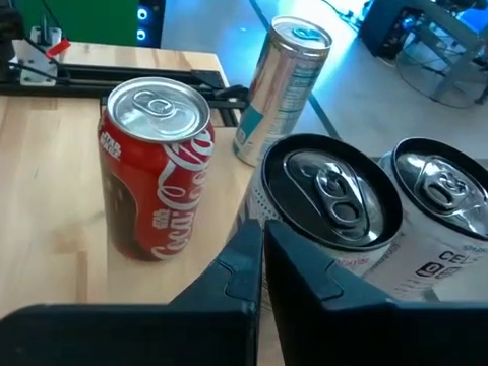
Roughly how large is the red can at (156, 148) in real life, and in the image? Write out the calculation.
True size ~ 12.4 cm
Opposite edges: (156, 77), (156, 259)
Size in the image = 259 - 77 = 182 px
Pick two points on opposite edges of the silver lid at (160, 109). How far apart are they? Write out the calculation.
True size ~ 5.4 cm
Opposite edges: (107, 102), (208, 117)
Size in the image = sqrt((208 - 107)**2 + (117 - 102)**2) = 102 px
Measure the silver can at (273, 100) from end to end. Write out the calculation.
True size ~ 13.7 cm
Opposite edges: (247, 162), (307, 22)
Size in the image = sqrt((307 - 247)**2 + (162 - 22)**2) = 152 px
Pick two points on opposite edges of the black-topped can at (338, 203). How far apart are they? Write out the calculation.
True size ~ 5.4 cm
Opposite edges: (256, 169), (399, 229)
Size in the image = sqrt((399 - 256)**2 + (229 - 169)**2) = 155 px
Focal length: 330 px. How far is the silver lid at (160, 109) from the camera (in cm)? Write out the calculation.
Distance = focal length * true size / size in the image = 330 * 5.4 / 102 = 17.5 cm
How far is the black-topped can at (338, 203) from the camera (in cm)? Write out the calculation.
Distance = focal length * true size / size in the image = 330 * 5.4 / 155 = 11.5 cm
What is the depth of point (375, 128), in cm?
231.1
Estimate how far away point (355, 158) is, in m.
0.132
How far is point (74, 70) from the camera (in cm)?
59.1
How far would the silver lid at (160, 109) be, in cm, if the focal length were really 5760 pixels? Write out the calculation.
Distance = focal length * true size / size in the image = 5760 * 5.4 / 102 = 304.9 cm
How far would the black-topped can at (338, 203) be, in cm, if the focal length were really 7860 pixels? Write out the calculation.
Distance = focal length * true size / size in the image = 7860 * 5.4 / 155 = 273.8 cm
